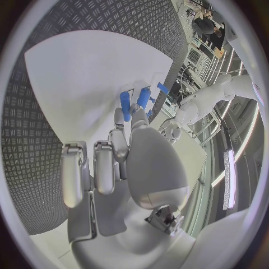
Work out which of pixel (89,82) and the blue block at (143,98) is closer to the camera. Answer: pixel (89,82)
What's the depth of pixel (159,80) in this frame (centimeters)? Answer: 23.3
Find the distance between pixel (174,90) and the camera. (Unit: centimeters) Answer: 138.2
